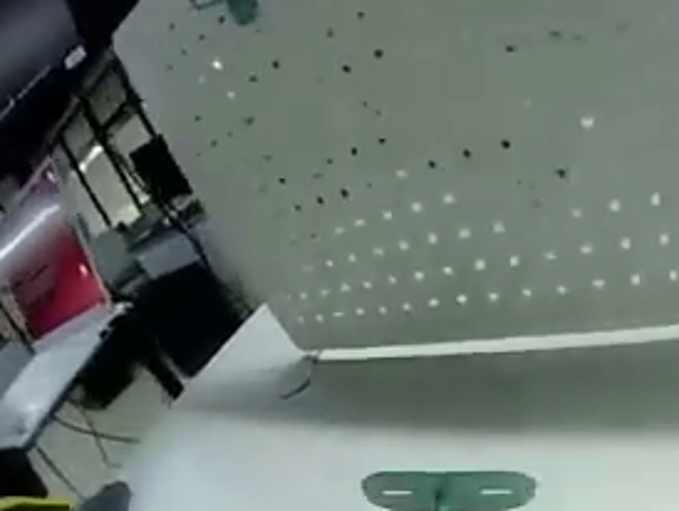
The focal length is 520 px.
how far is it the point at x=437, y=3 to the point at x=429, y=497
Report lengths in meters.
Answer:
~0.247 m
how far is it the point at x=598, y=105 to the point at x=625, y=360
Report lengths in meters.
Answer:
~0.167 m
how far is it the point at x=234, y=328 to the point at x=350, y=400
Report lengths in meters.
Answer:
~2.339 m
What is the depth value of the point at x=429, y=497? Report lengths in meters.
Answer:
Approximately 0.123 m.
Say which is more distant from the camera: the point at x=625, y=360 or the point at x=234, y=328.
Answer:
Farther: the point at x=234, y=328
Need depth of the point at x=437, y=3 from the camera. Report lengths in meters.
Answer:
Around 0.263 m.
